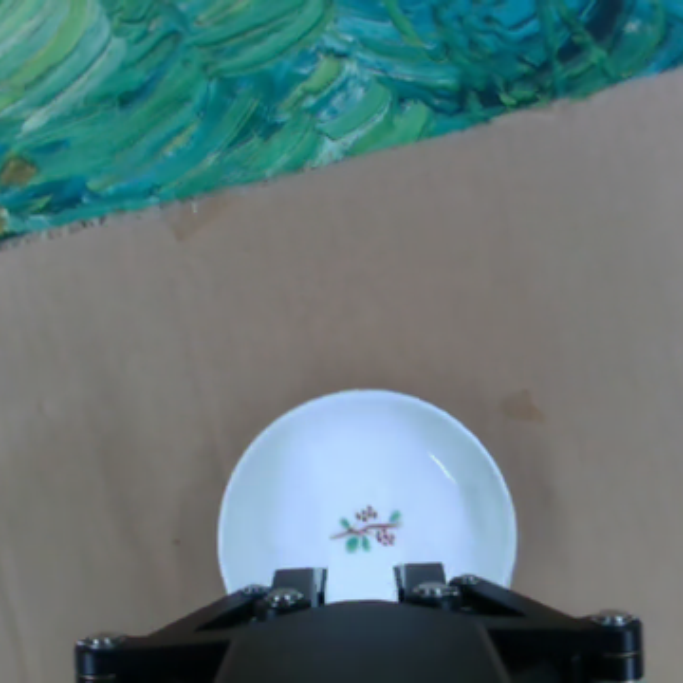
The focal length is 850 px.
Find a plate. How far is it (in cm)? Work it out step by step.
Pixel: (365, 492)
Endpoints: (224, 497), (509, 497)
Size in pixels = 509 - 224 = 285 px
True size: about 10.2 cm
Depth = focal length * true size / size in pixels = 850 * 10.2 / 285 = 30.4 cm
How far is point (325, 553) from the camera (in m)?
0.312
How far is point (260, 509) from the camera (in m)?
0.309
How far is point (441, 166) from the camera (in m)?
0.313
